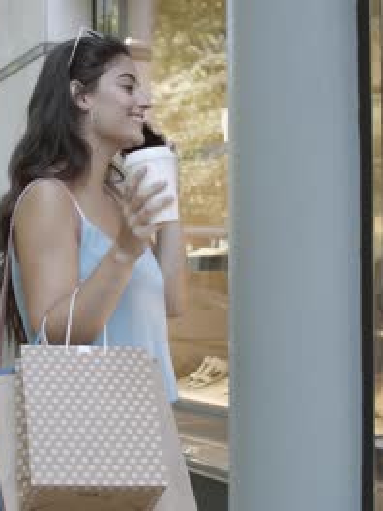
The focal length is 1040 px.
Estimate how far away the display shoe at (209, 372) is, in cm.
454.5
